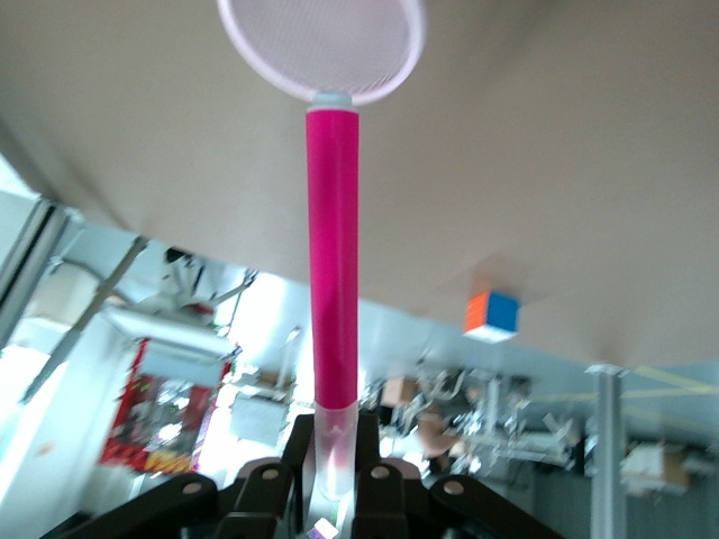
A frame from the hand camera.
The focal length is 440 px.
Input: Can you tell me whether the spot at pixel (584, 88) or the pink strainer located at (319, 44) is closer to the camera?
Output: The pink strainer located at (319, 44).
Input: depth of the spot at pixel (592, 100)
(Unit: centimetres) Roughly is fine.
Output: 31 centimetres.
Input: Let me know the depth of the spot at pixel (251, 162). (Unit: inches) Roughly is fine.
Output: 19 inches.
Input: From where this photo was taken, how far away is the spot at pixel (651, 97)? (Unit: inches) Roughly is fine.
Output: 12 inches.
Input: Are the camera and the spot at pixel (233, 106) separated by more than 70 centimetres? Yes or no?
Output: No.
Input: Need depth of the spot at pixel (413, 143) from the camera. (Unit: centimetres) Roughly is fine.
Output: 40 centimetres.
